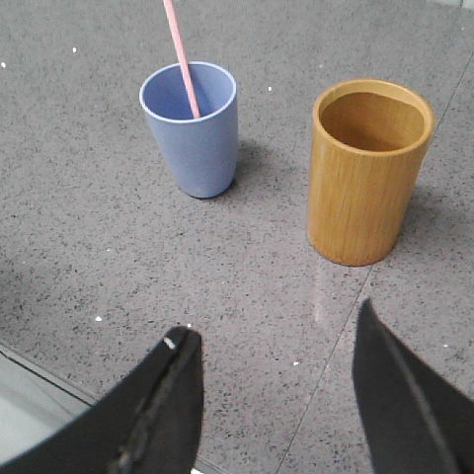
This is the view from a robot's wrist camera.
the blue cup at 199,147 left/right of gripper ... Left.
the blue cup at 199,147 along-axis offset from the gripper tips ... 29.3 centimeters.
